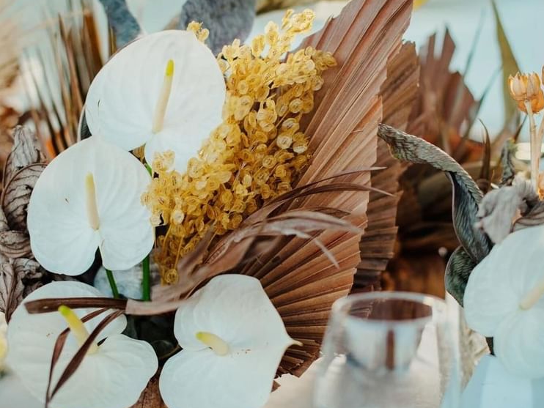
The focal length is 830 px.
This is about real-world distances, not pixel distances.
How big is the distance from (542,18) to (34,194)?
6.22ft

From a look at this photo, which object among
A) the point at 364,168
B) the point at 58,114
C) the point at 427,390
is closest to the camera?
the point at 427,390

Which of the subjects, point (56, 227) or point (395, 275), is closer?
point (56, 227)

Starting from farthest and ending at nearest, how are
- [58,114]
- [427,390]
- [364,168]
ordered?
[58,114] > [364,168] > [427,390]

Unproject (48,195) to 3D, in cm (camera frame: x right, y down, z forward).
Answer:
(-14, -1, 52)

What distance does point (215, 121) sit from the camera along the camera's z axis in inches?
20.3

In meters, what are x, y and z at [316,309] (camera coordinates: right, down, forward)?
(0.03, 0.07, 0.55)

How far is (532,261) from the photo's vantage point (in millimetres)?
455

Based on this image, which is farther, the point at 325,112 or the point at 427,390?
the point at 325,112

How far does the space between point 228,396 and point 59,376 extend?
103 millimetres

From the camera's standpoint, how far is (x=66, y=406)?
483 millimetres

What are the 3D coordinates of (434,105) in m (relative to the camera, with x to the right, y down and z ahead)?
(0.16, -0.10, 0.83)

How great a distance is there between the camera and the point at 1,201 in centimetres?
56

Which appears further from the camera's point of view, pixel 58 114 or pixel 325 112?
pixel 58 114

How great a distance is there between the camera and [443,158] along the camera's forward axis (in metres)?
0.51

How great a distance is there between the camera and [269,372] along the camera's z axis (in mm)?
491

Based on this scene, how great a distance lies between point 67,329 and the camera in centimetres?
48

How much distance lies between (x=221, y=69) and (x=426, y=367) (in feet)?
0.76

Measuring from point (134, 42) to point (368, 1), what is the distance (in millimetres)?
154

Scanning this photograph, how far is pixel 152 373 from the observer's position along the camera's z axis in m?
0.51

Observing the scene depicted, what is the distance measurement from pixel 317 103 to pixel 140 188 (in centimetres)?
14

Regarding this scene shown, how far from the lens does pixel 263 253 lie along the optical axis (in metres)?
0.52

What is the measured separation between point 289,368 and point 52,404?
0.17 metres
